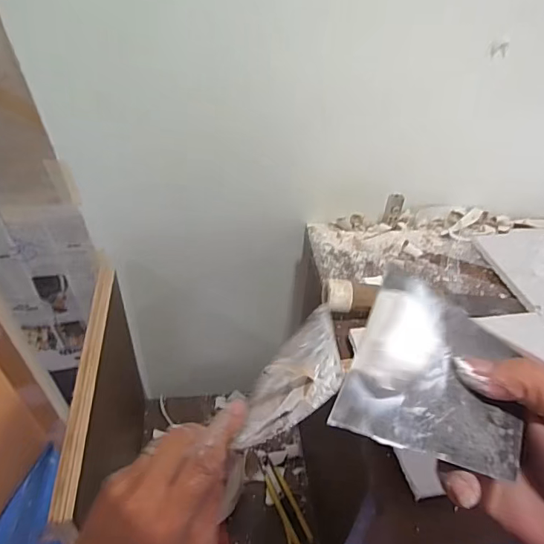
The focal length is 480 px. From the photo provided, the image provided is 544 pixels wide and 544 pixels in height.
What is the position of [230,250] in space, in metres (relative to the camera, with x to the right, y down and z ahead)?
(-0.061, -0.031, 0.724)

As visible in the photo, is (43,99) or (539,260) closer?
(43,99)

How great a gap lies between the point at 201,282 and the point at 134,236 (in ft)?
0.406

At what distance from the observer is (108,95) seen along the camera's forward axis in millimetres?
556

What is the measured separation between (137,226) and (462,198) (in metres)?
0.465

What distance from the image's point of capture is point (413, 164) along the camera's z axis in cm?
66.2

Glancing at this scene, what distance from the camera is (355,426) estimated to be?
0.213 m

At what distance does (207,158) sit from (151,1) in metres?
0.185

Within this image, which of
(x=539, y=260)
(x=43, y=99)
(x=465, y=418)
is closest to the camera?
(x=465, y=418)

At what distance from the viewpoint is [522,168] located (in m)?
0.668

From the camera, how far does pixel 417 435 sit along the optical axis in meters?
0.220

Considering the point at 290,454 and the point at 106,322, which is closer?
the point at 106,322

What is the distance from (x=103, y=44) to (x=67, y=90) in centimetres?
6.2

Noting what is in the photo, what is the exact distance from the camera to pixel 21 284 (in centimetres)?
68.8

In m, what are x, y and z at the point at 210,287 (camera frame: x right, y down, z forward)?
(-0.095, 0.025, 0.750)

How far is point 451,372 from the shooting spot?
247 millimetres

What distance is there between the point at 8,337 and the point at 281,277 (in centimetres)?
43.4

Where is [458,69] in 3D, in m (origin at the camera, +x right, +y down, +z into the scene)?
(0.230, -0.248, 0.591)

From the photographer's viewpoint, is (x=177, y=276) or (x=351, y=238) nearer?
(x=351, y=238)

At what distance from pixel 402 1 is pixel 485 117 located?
192 mm

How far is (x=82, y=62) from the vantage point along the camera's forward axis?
52.6 centimetres

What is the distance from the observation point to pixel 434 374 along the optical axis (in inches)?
9.65

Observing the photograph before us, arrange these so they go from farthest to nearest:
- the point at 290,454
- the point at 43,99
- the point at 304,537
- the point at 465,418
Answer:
the point at 290,454
the point at 304,537
the point at 43,99
the point at 465,418
